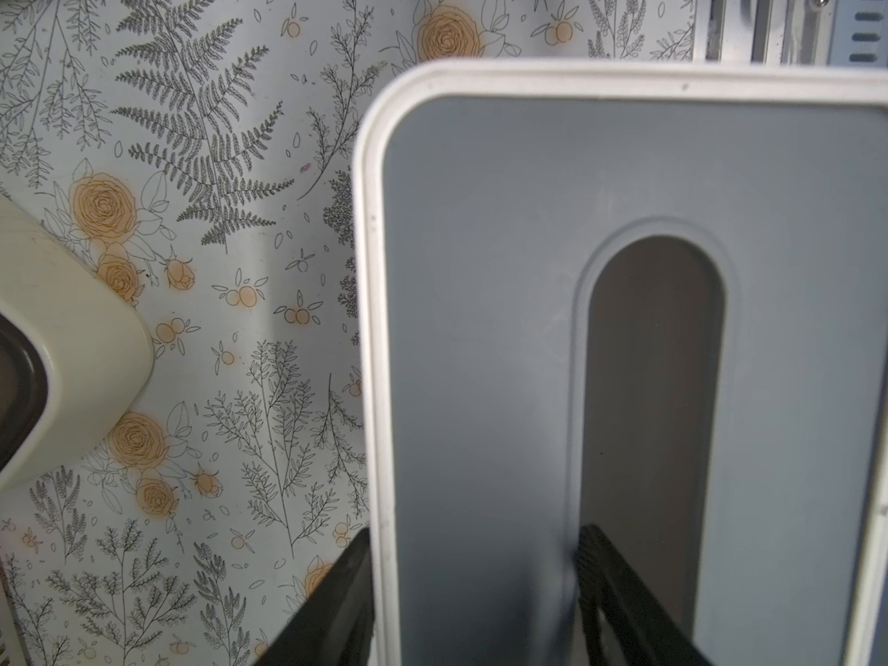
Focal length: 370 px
- Tell me how far into the scene the top grey-lidded box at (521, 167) sits, measured from the camera. I need it in inches. Roughly is fine.
- The top grey-lidded box sits 3 in from the camera.
- Q: in the gripper's own frame, how should the end effector translate to align with the top grey-lidded box? I need it in inches. Roughly is fine.
- The gripper is lined up with the top grey-lidded box once it moves 0 in right and 3 in up.
